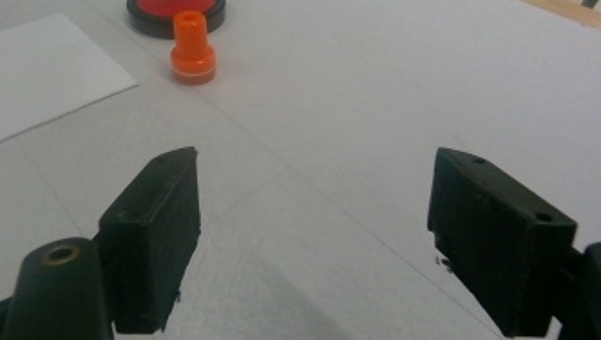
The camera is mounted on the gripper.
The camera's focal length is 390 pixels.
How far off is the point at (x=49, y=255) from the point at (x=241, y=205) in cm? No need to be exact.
Around 12 cm.
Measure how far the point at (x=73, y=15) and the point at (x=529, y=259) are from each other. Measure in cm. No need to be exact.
Around 31 cm.
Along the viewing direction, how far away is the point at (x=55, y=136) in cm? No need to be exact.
Around 19 cm.
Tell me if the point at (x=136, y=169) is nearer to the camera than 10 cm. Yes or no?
No.
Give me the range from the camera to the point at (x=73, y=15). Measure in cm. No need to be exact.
Around 27 cm.
